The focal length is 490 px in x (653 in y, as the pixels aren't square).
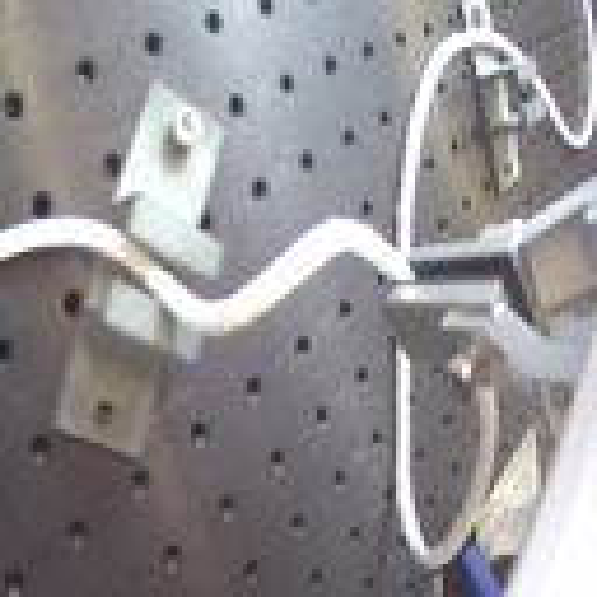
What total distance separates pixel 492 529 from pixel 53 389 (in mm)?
557

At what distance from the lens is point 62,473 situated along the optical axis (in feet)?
0.45

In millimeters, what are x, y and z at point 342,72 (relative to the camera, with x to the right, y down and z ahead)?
(17, -74, 201)

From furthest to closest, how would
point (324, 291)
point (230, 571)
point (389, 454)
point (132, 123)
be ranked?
point (389, 454) → point (324, 291) → point (230, 571) → point (132, 123)

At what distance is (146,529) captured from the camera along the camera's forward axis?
15.4cm

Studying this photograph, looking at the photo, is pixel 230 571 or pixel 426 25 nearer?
pixel 230 571

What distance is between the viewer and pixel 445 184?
0.807ft

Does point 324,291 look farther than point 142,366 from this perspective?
Yes

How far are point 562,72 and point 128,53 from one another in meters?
0.35

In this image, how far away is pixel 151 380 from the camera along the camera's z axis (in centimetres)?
15.1

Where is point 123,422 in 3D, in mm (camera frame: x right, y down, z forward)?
(-56, 28, 145)

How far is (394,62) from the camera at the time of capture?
22.0 cm

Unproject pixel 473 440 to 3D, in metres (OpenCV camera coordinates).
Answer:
(0.099, 0.061, 0.269)

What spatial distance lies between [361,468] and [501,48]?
206 millimetres

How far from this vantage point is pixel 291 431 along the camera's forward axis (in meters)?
0.19

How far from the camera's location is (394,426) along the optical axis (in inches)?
8.90

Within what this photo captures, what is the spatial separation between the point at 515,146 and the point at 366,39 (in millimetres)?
135

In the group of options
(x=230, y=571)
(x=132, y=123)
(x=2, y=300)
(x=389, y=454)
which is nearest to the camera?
(x=2, y=300)

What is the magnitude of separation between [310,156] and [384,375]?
3.22 inches

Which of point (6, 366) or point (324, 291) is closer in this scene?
point (6, 366)

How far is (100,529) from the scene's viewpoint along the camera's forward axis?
0.471 feet

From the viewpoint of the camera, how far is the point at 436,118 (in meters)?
0.24

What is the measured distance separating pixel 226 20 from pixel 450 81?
136 millimetres
